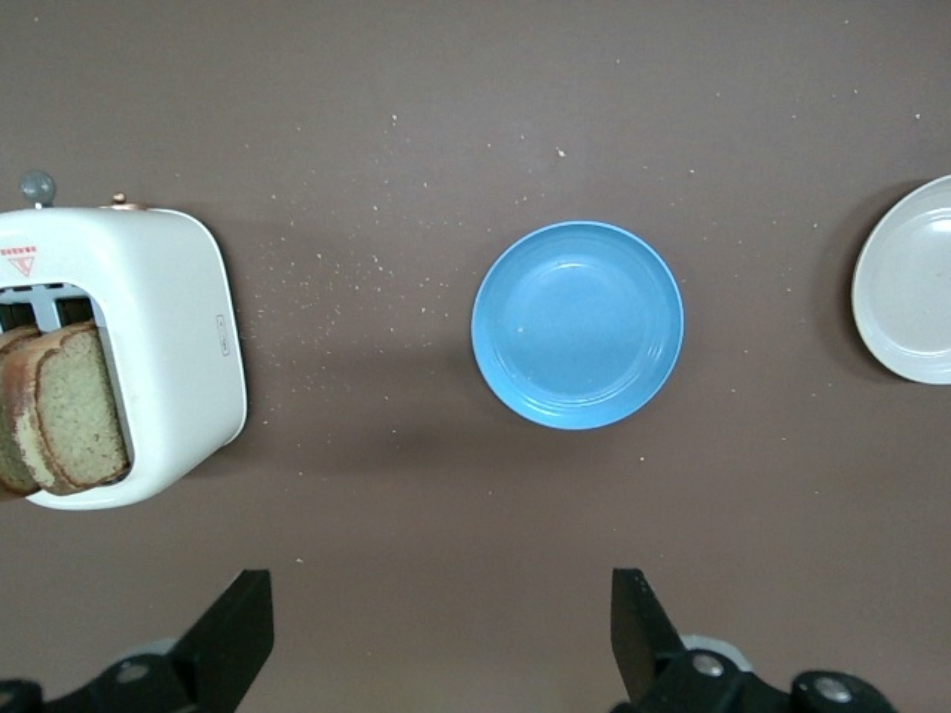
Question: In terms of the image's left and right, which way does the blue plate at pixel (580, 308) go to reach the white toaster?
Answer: left

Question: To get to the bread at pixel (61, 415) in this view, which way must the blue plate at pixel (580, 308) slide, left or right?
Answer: left

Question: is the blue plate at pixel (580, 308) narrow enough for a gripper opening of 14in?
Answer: yes

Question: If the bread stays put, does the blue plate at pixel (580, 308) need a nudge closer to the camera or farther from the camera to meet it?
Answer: closer

